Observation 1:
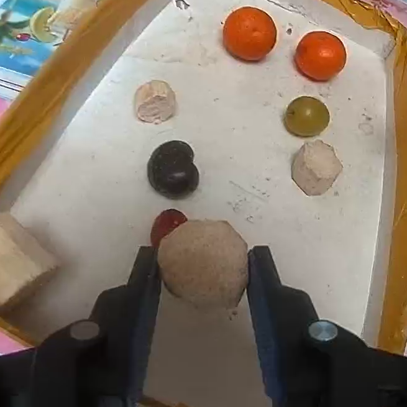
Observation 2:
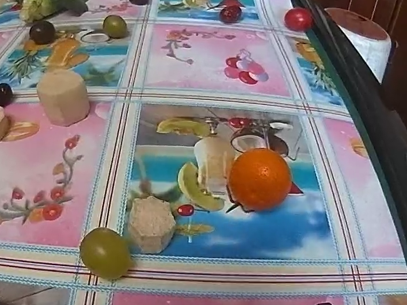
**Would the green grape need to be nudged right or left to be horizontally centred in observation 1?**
left

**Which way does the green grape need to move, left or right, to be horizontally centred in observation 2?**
right

